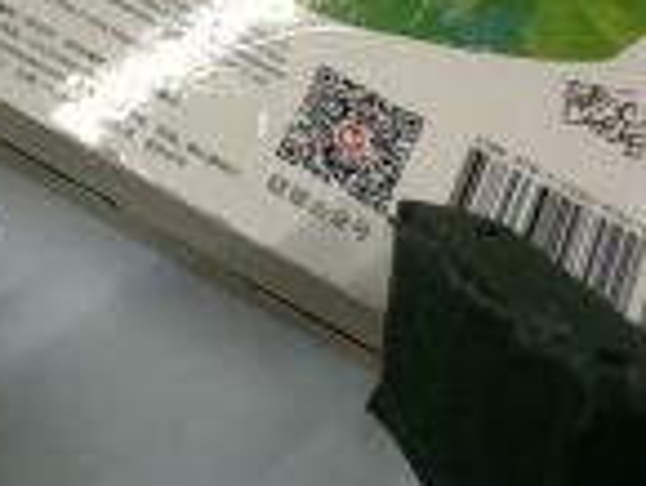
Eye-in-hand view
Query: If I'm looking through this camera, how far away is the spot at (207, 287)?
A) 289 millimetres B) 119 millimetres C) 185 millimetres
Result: B) 119 millimetres
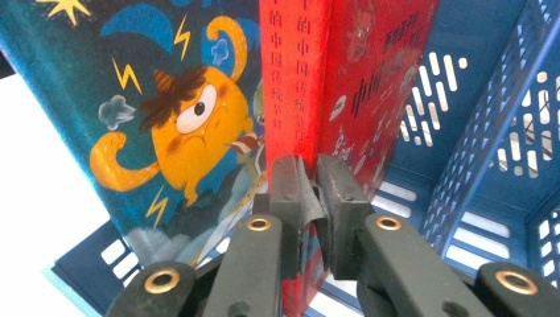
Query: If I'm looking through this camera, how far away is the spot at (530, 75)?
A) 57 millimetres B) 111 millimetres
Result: B) 111 millimetres
